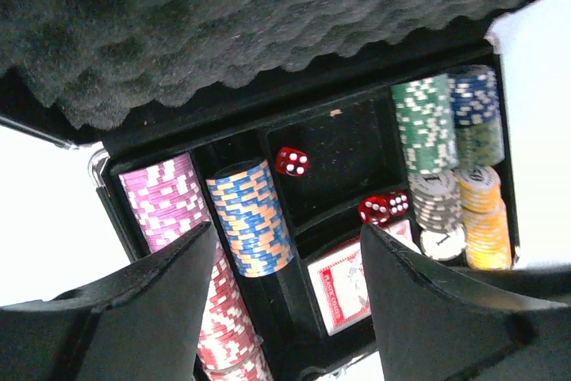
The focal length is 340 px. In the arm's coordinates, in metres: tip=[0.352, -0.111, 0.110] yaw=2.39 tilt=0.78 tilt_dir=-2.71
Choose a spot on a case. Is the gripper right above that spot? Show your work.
Case: at (232, 125)
Going straight down, the gripper lands at: (253, 206)
Offset right in the picture ≈ -0.009 m
Offset up in the picture ≈ 0.048 m
Picture right, in the arm's axes = (cos(yaw), sin(yaw)) = (cos(2.39), sin(2.39)) = (-0.731, 0.683)
Picture up, in the arm's axes = (-sin(yaw), cos(yaw)) = (-0.683, -0.731)
Move = offset right × picture right + offset up × picture up = -0.009 × (-0.731, 0.683) + 0.048 × (-0.683, -0.731) = (-0.026, -0.041) m
Target = tip + move = (0.352, -0.111) + (-0.026, -0.041) = (0.326, -0.152) m
Distance to move = √((-0.026)² + (-0.041)²) = 0.049 m
Lined up (within 0.02 m)? 0.049 ≥ 0.02, so no
